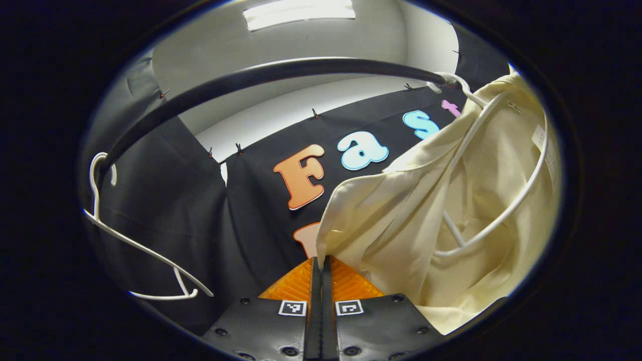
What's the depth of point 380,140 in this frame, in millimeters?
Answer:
708 millimeters
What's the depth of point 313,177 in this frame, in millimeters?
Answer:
732 millimeters
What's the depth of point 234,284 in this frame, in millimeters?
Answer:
496 millimeters
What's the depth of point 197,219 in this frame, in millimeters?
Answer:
526 millimeters
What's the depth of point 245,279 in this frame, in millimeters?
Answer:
549 millimeters
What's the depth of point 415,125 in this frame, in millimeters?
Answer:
657 millimeters
